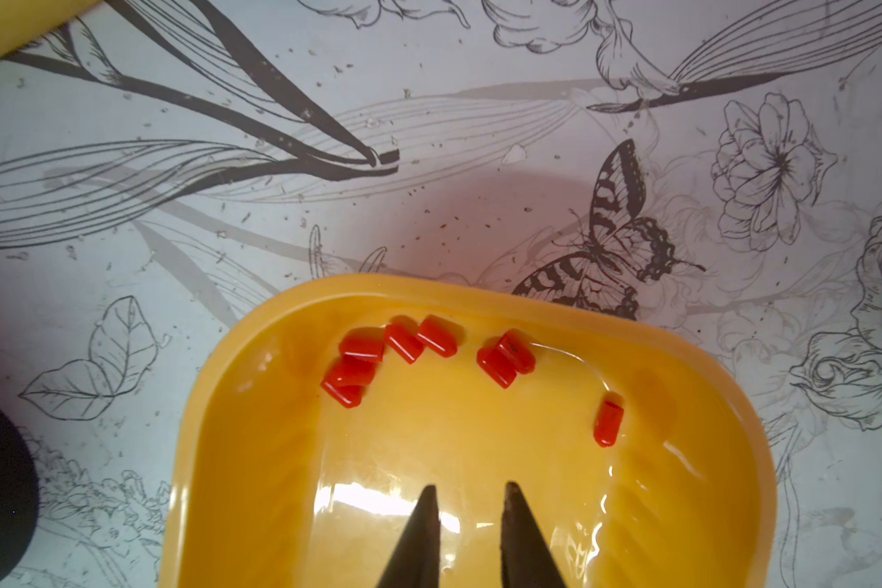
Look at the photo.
- What direction, left or right, puts the gripper in line with the yellow tray at (299, 476)? Tell me briefly.
- From what I can see, left.
- Please report the distance between the lens and the yellow tray at (299, 476). Tell me briefly.
- Roughly 0.148 m.
